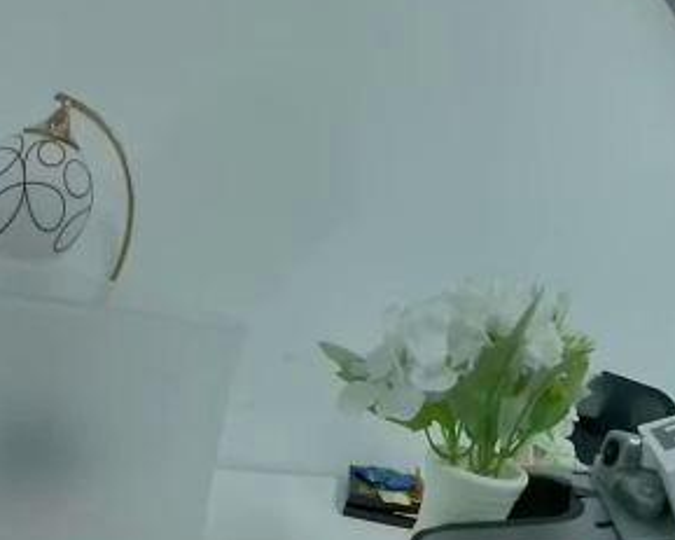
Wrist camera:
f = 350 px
If I'm looking through this camera, how far away is the spot at 316,442? Reply in plain English.
Somewhere near 21.1 in.
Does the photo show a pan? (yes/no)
No
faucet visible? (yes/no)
No
Tell me if the vase is nearer to the camera than 2.2 in. (yes/no)
Write not visible for anything that's not in the picture.
No
